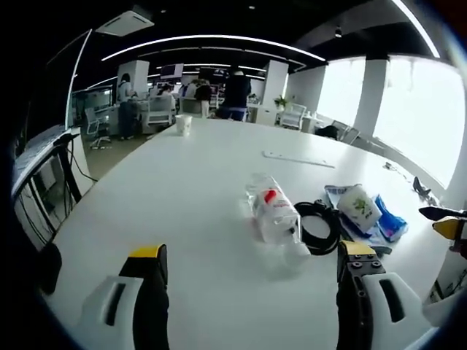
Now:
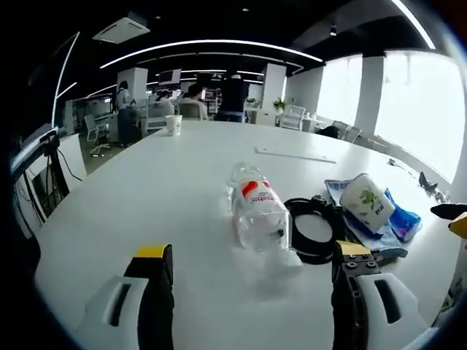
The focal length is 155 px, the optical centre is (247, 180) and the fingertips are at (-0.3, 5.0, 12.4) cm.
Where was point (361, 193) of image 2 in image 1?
[355, 201]
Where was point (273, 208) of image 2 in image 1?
[289, 212]
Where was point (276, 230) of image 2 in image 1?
[288, 228]
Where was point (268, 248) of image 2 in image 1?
[285, 242]
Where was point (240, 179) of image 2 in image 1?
[258, 186]
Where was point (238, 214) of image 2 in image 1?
[261, 216]
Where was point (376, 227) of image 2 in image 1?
[365, 228]
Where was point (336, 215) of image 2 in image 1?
[334, 217]
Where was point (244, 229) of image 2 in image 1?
[266, 228]
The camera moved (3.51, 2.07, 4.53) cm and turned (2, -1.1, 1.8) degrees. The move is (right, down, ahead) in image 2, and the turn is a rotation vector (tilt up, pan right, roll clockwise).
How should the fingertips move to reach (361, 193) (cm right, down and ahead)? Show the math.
Same point in image 1: (355, 201)
Lens distortion: too large to triangulate
Depth by eye: about 18.2 cm
Right of the camera: about 16.8 cm
Down from the camera: about 2.0 cm
Offset = (right, down, depth) - fingertips = (16.8, 2.0, 18.2) - (-0.3, 5.0, 12.4) = (17.1, -3.0, 5.8) cm
Between the fingers? no
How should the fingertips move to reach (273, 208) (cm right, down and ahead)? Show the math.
Same point in image 1: (289, 212)
Lens distortion: small
Corrected for the turn = (289, 212) rotated by (-2, 1.1, -1.8) degrees = (294, 216)
Disparity in x = 294 - 273 = 21 px
Pixels from centre = 294 - 247 = 47 px
Depth = (focal length * move right - pixels from centre * move ahead) / disparity = (155 * 3.51 - 47 * 4.53) / 21 = (544.05 - 212.91) / 21 = 331.14 / 21 = 15.8 cm
Right of the camera = (x - centre x) * depth / focal length = (273 - 247) * 15.8 / 155 = 2.7 cm
Down from the camera = (y - centre y) * depth / focal length = (208 - 180) * 15.8 / 155 = 2.9 cm
Offset = (right, down, depth) - fingertips = (2.7, 2.9, 15.8) - (-0.3, 5.0, 12.4) = (3.0, -2.1, 3.4) cm
Between the fingers? no
